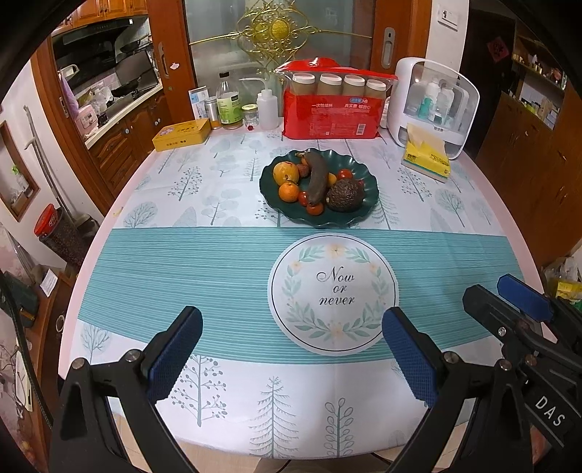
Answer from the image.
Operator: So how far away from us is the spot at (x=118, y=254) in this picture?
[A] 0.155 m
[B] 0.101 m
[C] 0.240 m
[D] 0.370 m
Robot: [D] 0.370 m
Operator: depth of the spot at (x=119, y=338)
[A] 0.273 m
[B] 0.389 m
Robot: [A] 0.273 m
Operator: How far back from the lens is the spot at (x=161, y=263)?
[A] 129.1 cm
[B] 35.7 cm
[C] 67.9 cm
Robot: [B] 35.7 cm
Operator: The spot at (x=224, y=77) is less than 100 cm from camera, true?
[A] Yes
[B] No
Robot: [A] Yes
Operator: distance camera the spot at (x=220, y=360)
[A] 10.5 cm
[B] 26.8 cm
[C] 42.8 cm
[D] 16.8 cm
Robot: [B] 26.8 cm
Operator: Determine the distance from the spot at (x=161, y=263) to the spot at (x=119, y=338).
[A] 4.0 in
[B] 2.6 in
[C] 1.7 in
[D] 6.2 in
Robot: [D] 6.2 in
